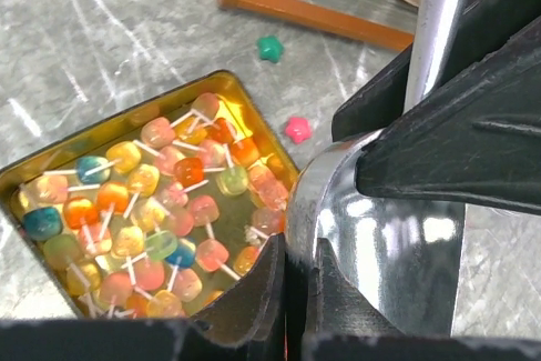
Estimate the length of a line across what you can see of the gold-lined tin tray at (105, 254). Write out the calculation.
Physical size ≈ 17.9 cm
Opposite edges: (45, 266), (285, 151)
Apparent size = √((285 - 45)² + (266 - 151)²) = 266 px
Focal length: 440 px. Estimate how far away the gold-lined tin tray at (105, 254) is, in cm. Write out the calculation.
Depth = focal length × physical size / apparent size = 440 × 17.9 / 266 = 29.6 cm
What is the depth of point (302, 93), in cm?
39.6
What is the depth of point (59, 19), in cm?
31.9
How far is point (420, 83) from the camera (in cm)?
11.9
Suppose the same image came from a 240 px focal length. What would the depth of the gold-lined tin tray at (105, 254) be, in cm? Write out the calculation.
Depth = focal length × physical size / apparent size = 240 × 17.9 / 266 = 16.2 cm
